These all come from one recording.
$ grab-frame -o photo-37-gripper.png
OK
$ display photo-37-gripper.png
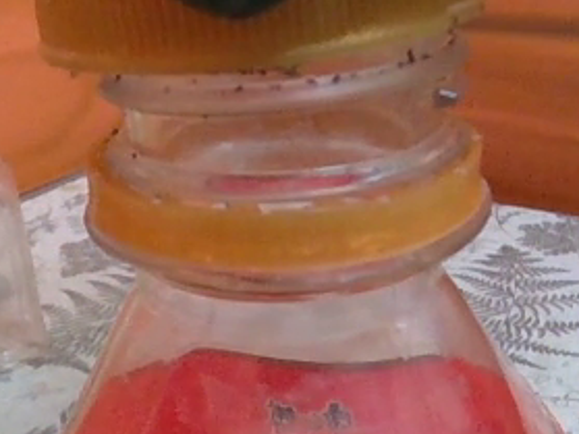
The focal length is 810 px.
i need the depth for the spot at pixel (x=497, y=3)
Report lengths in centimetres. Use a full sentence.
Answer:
The z-distance from the camera to the spot at pixel (x=497, y=3) is 63.1 centimetres.
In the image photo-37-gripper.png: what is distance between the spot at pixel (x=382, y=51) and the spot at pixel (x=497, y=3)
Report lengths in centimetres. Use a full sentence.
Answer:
Between the spot at pixel (x=382, y=51) and the spot at pixel (x=497, y=3), the distance is 60.2 centimetres.
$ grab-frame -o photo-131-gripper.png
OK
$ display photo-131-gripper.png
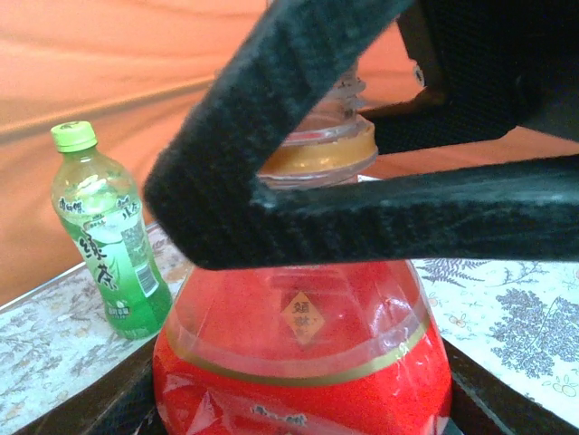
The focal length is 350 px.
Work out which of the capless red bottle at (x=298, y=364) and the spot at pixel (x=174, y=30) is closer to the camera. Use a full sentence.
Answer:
In the comparison between the capless red bottle at (x=298, y=364) and the spot at pixel (x=174, y=30), the closer to the camera is the capless red bottle at (x=298, y=364).
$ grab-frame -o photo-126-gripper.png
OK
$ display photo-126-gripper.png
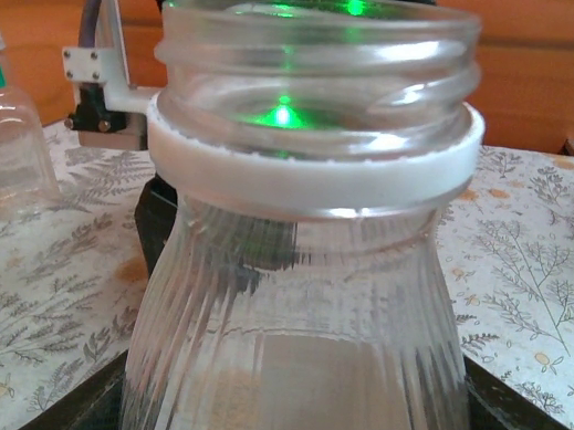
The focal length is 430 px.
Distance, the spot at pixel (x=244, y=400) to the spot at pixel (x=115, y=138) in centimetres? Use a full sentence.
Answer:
The 3D distance between the spot at pixel (x=244, y=400) and the spot at pixel (x=115, y=138) comes to 18.2 centimetres.
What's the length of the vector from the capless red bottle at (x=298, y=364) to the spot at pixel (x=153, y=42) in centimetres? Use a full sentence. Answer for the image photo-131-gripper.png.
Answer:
The actual distance between the capless red bottle at (x=298, y=364) and the spot at pixel (x=153, y=42) is close to 58.9 centimetres.
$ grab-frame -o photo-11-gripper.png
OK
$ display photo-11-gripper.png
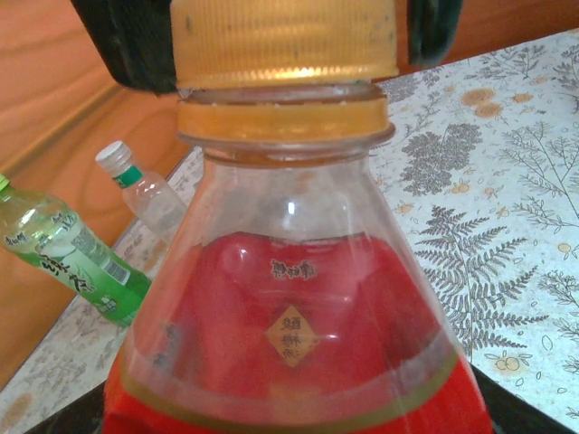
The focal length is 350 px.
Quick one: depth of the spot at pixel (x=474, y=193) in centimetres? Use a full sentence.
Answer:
Seen from the camera, the spot at pixel (x=474, y=193) lies at a depth of 34.7 centimetres.
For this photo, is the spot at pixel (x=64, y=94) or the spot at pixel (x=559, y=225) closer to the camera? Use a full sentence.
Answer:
Comparing the spot at pixel (x=64, y=94) with the spot at pixel (x=559, y=225), the nearer to the camera is the spot at pixel (x=559, y=225).
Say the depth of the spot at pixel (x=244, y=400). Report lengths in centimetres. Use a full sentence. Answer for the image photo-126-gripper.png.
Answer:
The z-distance from the camera to the spot at pixel (x=244, y=400) is 6.8 centimetres.
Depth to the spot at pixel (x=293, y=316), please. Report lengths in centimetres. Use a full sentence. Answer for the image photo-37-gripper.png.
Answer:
Relative to the camera, the spot at pixel (x=293, y=316) sits at a depth of 7.3 centimetres.
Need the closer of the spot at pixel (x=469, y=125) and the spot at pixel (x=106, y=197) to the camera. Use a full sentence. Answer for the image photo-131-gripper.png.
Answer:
Looking at the spot at pixel (x=469, y=125) and the spot at pixel (x=106, y=197), the camera sits closer to the spot at pixel (x=469, y=125).
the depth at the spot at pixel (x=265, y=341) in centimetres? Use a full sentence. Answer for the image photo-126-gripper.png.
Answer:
Seen from the camera, the spot at pixel (x=265, y=341) lies at a depth of 7.2 centimetres.
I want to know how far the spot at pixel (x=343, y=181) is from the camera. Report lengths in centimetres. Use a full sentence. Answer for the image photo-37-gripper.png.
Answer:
The distance from the camera to the spot at pixel (x=343, y=181) comes out to 7.1 centimetres.
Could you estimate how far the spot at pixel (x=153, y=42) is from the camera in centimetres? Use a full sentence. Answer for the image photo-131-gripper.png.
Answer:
The depth of the spot at pixel (x=153, y=42) is 53.2 centimetres.
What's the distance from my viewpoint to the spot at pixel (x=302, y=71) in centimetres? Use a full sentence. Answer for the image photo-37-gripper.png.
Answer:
From where the picture was taken, the spot at pixel (x=302, y=71) is about 6.6 centimetres away.
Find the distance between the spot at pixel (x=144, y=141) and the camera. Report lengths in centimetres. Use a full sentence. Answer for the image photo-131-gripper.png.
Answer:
The spot at pixel (x=144, y=141) appears at a camera distance of 56.5 centimetres.
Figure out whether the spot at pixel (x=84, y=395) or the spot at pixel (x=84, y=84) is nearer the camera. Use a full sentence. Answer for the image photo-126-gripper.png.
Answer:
Looking at the spot at pixel (x=84, y=84) and the spot at pixel (x=84, y=395), the camera sits closer to the spot at pixel (x=84, y=395).
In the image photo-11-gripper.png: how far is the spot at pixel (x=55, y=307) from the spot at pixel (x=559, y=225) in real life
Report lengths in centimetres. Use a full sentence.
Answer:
distance from the spot at pixel (x=559, y=225) to the spot at pixel (x=55, y=307) is roughly 66.8 centimetres
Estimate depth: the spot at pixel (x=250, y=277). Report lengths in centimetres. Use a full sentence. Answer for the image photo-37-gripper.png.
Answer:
Seen from the camera, the spot at pixel (x=250, y=277) lies at a depth of 7.1 centimetres.
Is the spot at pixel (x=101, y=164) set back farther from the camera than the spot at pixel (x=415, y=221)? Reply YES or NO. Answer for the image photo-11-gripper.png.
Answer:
YES.
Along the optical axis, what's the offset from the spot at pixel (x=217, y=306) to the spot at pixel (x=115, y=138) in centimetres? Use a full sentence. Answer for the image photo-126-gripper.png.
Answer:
The spot at pixel (x=115, y=138) sits deeper in the scene than the spot at pixel (x=217, y=306), by 14.1 centimetres.
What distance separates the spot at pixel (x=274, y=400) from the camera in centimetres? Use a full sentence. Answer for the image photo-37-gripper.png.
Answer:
Measured from the camera, the spot at pixel (x=274, y=400) is 7.1 centimetres away.
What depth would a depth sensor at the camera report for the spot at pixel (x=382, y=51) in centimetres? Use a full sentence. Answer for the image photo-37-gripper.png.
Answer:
The spot at pixel (x=382, y=51) lies at roughly 6.6 centimetres from the camera.
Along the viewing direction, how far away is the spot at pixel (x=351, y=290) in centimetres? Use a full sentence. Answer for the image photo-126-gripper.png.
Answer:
The z-distance from the camera to the spot at pixel (x=351, y=290) is 7.6 centimetres.
